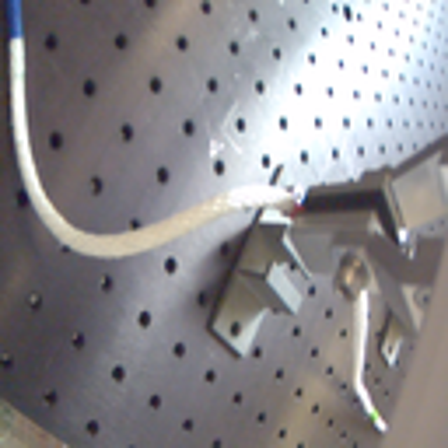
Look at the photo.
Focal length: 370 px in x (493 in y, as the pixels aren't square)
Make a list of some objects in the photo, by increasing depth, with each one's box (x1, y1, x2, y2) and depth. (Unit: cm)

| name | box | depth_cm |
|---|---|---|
| metal bracket | [210, 210, 301, 357] | 19.4 |
| metal bracket | [382, 315, 402, 368] | 32.0 |

